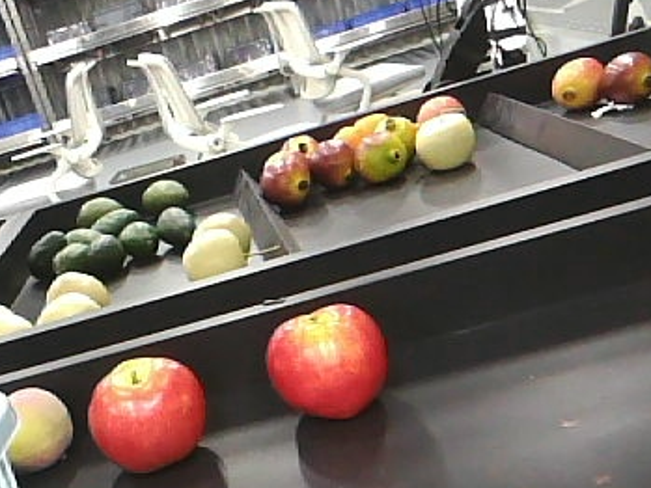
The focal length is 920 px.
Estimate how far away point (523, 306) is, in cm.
83.4
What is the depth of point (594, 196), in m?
0.908
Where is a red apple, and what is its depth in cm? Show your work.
Position in the image: (327, 352)
Edge pixels: (267, 361), (387, 361)
Apparent size = 387 - 267 = 120 px
Physical size ≈ 9.6 cm
Distance = focal length × physical size / apparent size = 920 × 9.6 / 120 = 73.6 cm
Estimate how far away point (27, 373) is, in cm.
87.7
